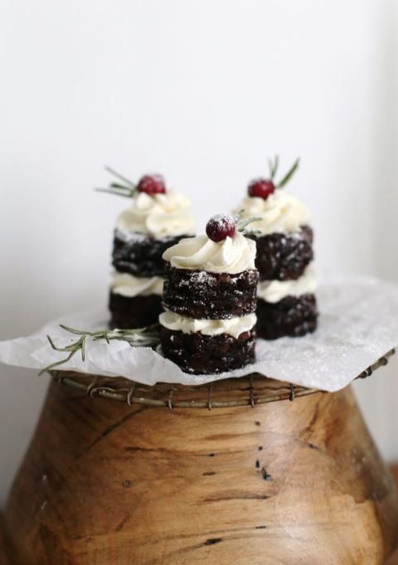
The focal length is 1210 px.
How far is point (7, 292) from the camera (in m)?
0.807
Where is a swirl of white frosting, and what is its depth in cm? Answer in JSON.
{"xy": [208, 324], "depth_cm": 63.9}
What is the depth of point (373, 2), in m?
0.844
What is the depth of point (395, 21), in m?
0.852
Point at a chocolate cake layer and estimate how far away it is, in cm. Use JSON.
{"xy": [209, 293], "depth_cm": 63.1}
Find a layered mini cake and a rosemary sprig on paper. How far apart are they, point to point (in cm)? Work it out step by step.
Layered mini cake: at (281, 258), depth ≈ 71.1 cm
Rosemary sprig on paper: at (106, 335), depth ≈ 65.2 cm
Gap in the image plane ≈ 10.7 cm
Depth gap = 71.1 - 65.2 = 5.9 cm
Distance = √(gap in the image plane² + depth gap²) = √(10.7² + 5.9²) = 12.2 cm
